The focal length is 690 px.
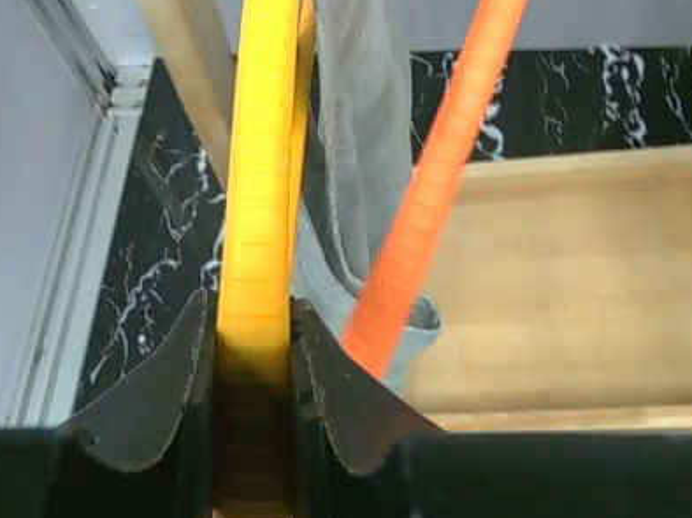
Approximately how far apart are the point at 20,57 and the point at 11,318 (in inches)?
10.24

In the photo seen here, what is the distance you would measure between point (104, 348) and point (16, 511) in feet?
2.108

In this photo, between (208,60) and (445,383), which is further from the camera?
(445,383)

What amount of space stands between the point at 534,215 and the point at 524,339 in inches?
4.79

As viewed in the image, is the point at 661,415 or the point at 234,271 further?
the point at 661,415

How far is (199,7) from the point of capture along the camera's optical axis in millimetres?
266

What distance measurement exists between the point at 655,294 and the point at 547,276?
0.293 ft

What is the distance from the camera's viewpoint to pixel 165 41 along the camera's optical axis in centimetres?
26.2

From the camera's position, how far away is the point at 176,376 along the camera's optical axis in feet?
0.321

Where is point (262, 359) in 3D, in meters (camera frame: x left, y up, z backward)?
(0.015, -0.018, -0.121)

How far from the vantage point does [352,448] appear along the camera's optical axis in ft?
0.241

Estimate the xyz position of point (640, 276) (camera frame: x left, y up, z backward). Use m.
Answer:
(-0.254, -0.014, -0.625)

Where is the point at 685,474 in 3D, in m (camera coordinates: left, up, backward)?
(-0.017, -0.011, -0.036)

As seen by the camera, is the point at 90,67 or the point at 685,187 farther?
the point at 90,67

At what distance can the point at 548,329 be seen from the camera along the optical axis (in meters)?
0.612

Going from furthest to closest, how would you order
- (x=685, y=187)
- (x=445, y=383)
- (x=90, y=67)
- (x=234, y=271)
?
(x=90, y=67), (x=685, y=187), (x=445, y=383), (x=234, y=271)

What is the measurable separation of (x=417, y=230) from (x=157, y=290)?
51.1 centimetres

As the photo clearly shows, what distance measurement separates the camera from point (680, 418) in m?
0.531

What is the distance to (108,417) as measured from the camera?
81mm

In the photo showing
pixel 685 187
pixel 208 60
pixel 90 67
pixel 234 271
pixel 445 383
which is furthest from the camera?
pixel 90 67

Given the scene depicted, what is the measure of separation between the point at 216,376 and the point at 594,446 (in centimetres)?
9.1

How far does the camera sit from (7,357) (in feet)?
2.122

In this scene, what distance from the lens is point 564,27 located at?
2.347 ft
